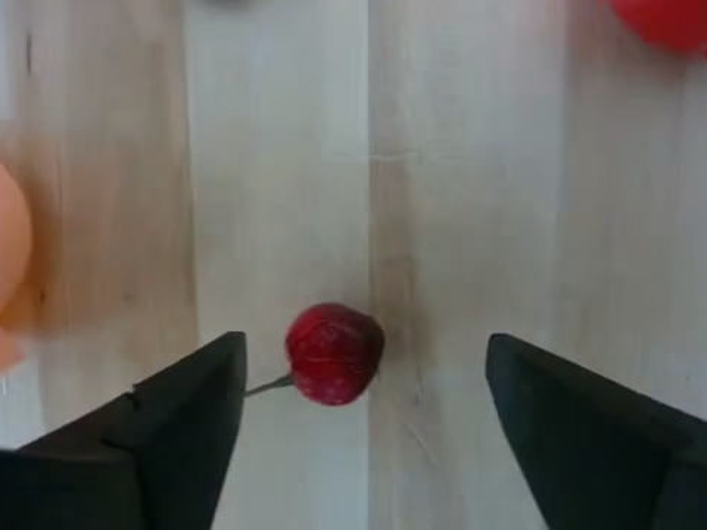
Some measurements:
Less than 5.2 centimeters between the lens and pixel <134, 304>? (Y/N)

N.

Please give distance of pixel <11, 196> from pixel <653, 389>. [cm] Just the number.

16.2

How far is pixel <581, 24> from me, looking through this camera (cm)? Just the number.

11.4

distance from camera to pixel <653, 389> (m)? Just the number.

0.127

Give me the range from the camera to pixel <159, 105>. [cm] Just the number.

11.3

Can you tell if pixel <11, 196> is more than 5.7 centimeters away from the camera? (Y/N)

Y.

